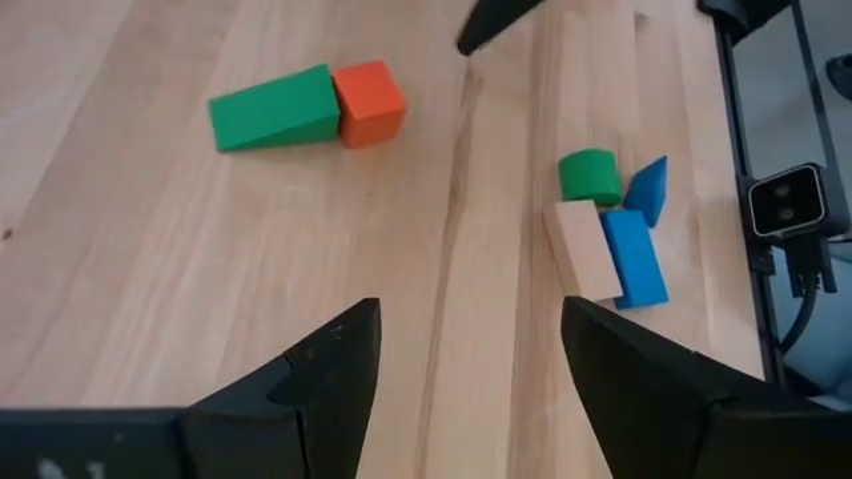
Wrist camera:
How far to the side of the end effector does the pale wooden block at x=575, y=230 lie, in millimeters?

75 millimeters right

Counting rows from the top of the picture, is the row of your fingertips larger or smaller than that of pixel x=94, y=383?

Smaller

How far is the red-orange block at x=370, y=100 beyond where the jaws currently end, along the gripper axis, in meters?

0.134 meters

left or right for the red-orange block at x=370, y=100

Left

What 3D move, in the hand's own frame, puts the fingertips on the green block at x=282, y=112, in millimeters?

84 millimeters left, then 44 millimeters up, then 128 millimeters forward

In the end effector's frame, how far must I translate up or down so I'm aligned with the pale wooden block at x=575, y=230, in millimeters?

24 millimeters down

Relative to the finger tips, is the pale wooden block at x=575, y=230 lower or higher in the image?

Higher

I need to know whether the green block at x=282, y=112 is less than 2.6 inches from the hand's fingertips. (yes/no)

No

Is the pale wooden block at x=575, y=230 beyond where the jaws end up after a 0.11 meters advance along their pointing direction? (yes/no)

Yes

